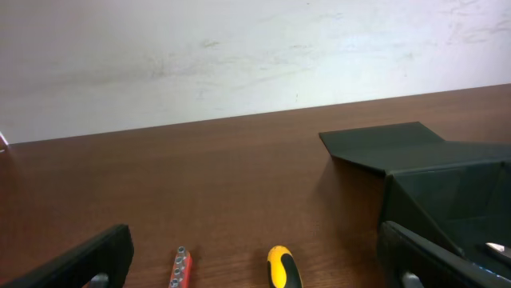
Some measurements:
- Moving forward 3 inches along where it's aimed, does the hand stay short of the screwdriver @ <281, 255>?
- yes
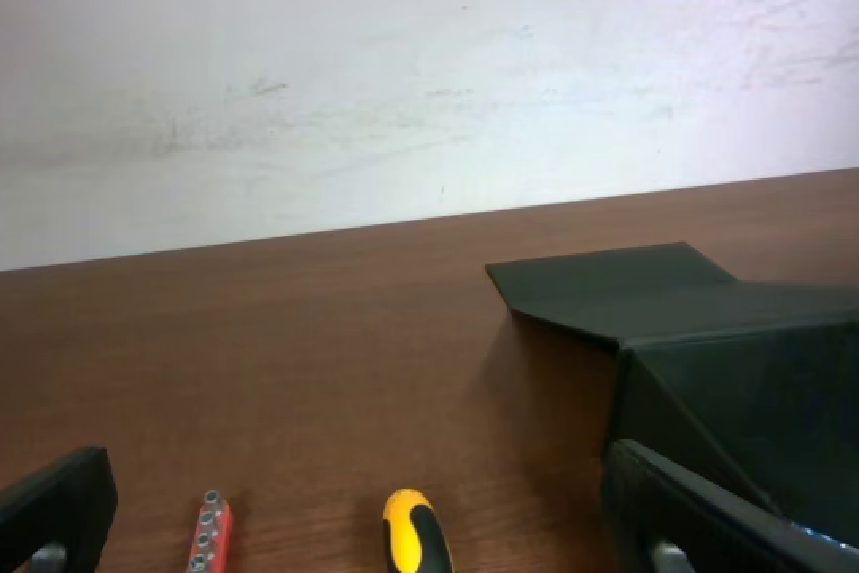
- Moving forward 6 inches along where it's aimed, does the hand stay short of the screwdriver @ <414, 534>?
- no
